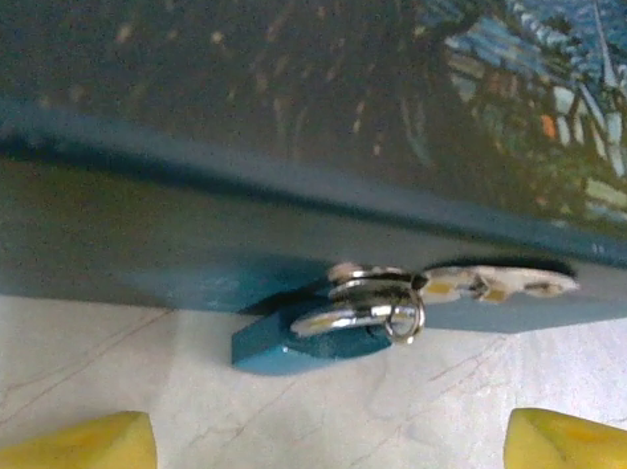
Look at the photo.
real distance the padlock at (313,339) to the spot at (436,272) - 3 cm
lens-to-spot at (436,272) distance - 6 cm
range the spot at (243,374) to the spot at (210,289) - 3 cm
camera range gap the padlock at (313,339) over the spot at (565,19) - 2 cm
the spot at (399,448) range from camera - 12 cm
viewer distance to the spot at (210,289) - 8 cm
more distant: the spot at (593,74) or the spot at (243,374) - the spot at (243,374)
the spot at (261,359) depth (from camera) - 10 cm
